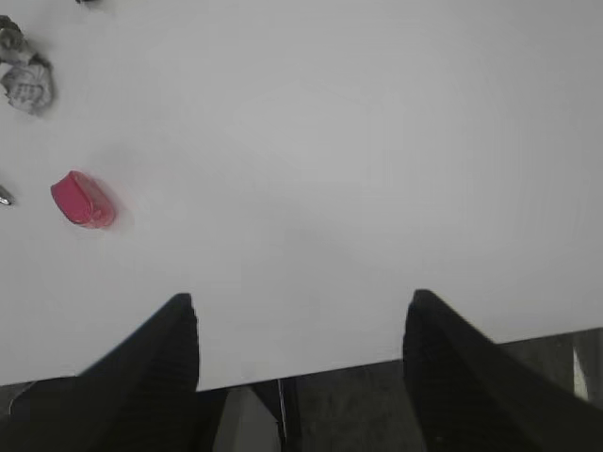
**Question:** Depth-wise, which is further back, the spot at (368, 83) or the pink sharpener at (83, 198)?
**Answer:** The spot at (368, 83).

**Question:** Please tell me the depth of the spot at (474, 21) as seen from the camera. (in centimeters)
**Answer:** The camera is 34.0 cm from the spot at (474, 21).

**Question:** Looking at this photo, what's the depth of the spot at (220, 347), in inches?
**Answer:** It's roughly 12.8 in from the lens.

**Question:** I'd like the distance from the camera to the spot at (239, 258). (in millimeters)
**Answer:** Somewhere near 327 mm.

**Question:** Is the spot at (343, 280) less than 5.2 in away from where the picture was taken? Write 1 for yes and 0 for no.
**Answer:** 0

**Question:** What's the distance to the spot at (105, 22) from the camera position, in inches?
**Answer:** About 13.2 in from the camera.

